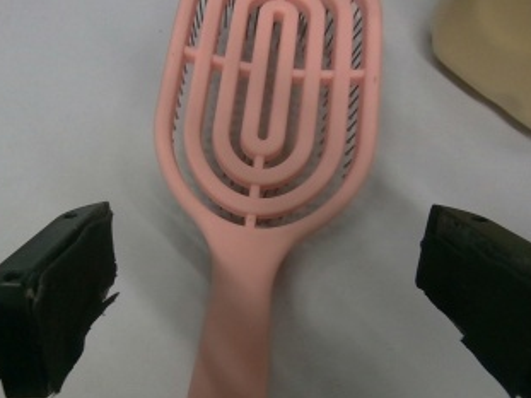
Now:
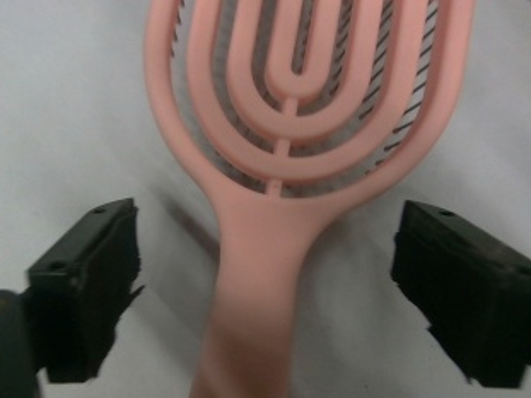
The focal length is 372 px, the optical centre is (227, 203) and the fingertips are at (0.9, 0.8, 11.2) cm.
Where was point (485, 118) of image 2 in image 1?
[419, 164]
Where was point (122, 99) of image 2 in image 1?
[137, 161]
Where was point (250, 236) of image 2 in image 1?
[234, 258]
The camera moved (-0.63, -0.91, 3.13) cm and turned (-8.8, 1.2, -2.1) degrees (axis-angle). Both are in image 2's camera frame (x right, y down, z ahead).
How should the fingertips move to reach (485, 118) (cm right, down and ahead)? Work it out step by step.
Match in image 1: (419, 164)
Lens distortion: small
With the camera's turn undone = (419, 164) rotated by (8.8, -1.2, 2.1) degrees = (417, 113)
Shift in x = 417 - 485 = -68 px
Pixels from centre = 417 - 227 = 190 px
Depth = (focal length * move right - pixels from centre * move ahead) / shift = (372 * (-0.63) - 190 * 3.13) / (-68) = (-234.36 - 594.7) / (-68) = -829.06 / (-68) = 12.2 cm
Right of the camera = (x - centre x) * depth / focal length = (485 - 227) * 12.2 / 372 = 8.5 cm
Down from the camera = (y - centre y) * depth / focal length = (118 - 203) * 12.2 / 372 = -2.8 cm
From the fingertips = (right, down, depth) - fingertips = (8.5, -2.8, 12.2) - (0.9, 0.8, 11.2) = (7.6, -3.6, 1.0) cm
Between the fingers? no
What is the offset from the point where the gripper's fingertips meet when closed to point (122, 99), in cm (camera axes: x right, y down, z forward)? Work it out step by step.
Match in image 1: (137, 161)
Lens distortion: small
With the camera's turn undone = (137, 161) rotated by (8.8, -1.2, 2.1) degrees = (129, 98)
Shift in x = 129 - 122 = 7 px, too small to triangulate
Depth by eye ~ 11.8 cm
Right of the camera = (x - centre x) * depth / focal length = (122 - 227) * 11.8 / 372 = -3.3 cm
Down from the camera = (y - centre y) * depth / focal length = (99 - 203) * 11.8 / 372 = -3.3 cm
From the fingertips = (right, down, depth) - fingertips = (-3.3, -3.3, 11.8) - (0.9, 0.8, 11.2) = (-4.2, -4.1, 0.6) cm
Between the fingers? no
